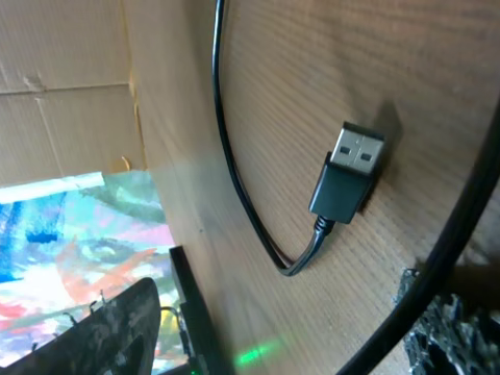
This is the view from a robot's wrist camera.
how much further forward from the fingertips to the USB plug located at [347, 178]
Around 18 millimetres forward.

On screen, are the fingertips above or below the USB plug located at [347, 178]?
The fingertips appear below the USB plug located at [347, 178] in the photo.

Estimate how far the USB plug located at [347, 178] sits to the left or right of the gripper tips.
Approximately 22 millimetres right.

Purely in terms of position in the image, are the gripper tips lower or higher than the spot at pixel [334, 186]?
In the image, the gripper tips appear lower than the spot at pixel [334, 186].

